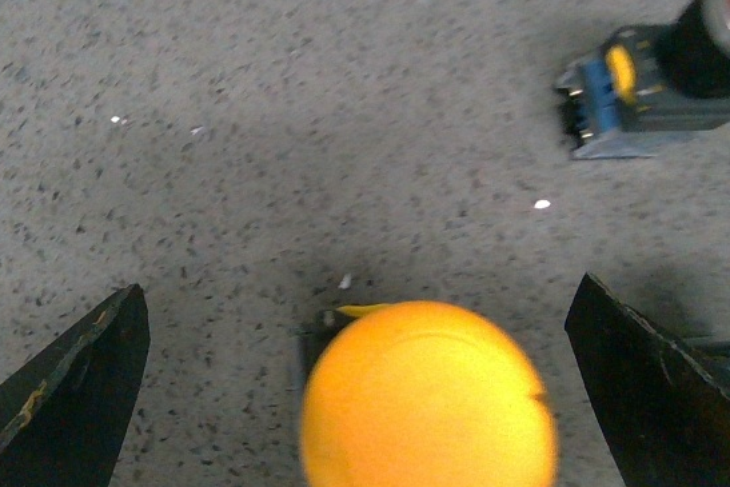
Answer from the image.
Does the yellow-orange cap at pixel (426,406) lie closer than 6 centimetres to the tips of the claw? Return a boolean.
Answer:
true
